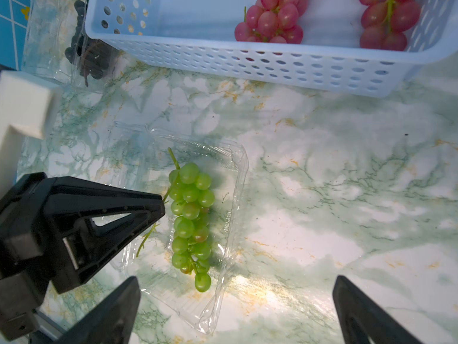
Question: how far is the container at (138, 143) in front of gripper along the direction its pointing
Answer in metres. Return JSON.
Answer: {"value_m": 0.229}

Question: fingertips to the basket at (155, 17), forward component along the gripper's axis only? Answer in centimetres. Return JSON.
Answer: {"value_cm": 29.8}

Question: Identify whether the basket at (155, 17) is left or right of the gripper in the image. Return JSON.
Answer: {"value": "left"}

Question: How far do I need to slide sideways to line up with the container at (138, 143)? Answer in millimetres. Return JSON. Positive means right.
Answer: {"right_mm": -146}

